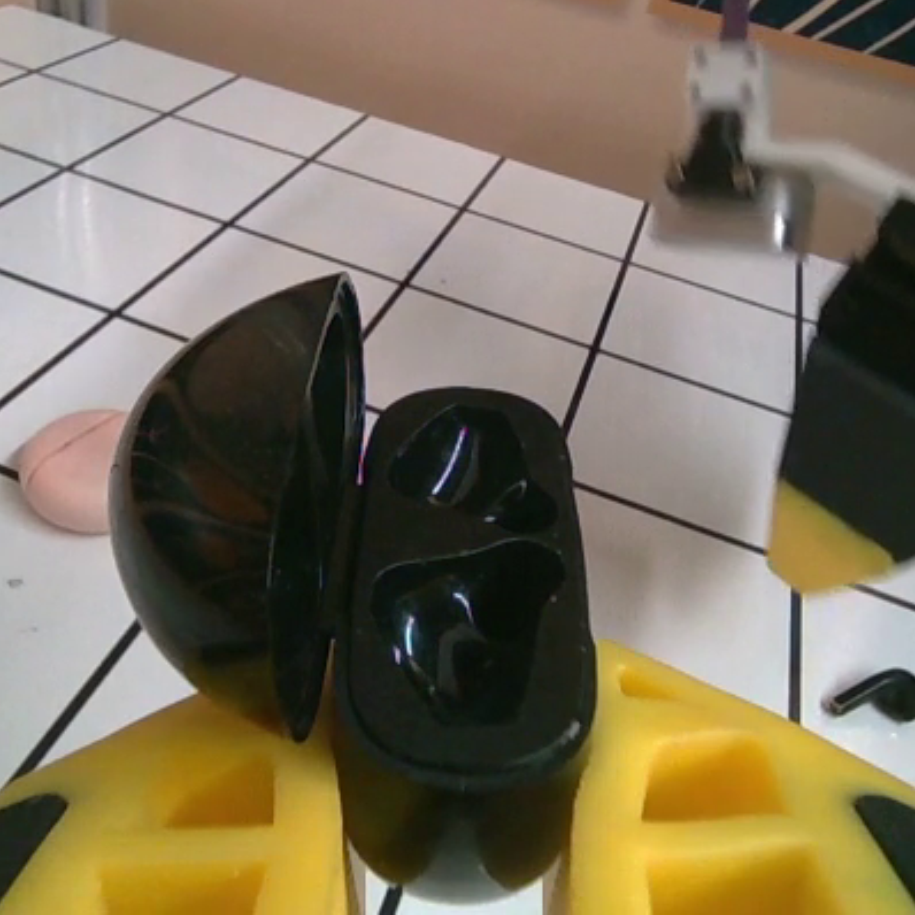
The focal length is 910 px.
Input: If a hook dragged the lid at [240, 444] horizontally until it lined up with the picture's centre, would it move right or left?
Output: Right.
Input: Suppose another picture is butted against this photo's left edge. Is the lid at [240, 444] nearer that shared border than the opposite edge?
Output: Yes.
